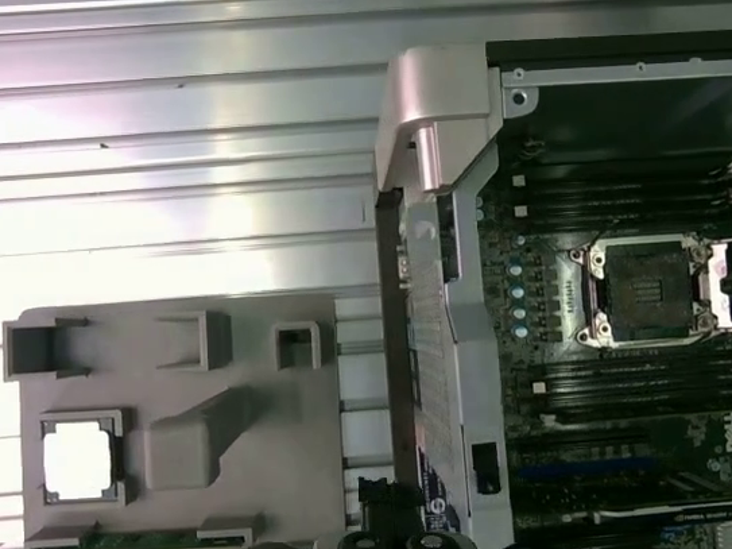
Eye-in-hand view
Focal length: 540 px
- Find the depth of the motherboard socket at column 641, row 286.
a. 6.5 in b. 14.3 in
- b
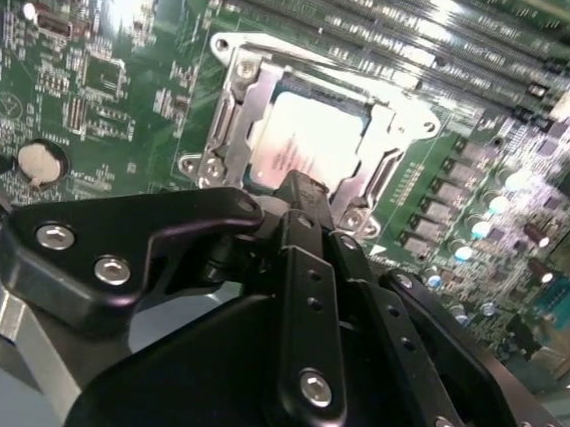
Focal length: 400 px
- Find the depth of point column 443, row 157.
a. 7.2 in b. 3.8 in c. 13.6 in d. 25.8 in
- a
